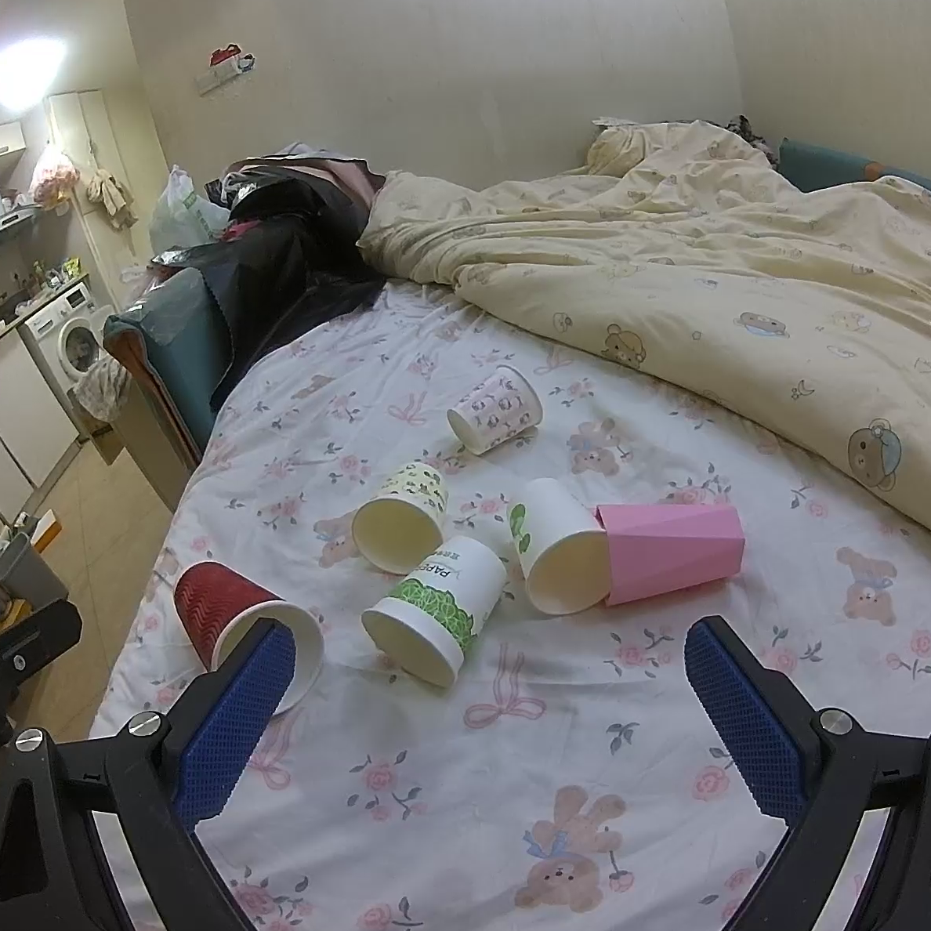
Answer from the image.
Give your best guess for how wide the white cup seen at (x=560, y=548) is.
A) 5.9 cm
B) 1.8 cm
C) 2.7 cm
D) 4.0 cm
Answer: A
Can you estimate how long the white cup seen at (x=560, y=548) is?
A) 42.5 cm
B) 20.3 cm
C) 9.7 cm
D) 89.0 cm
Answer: C
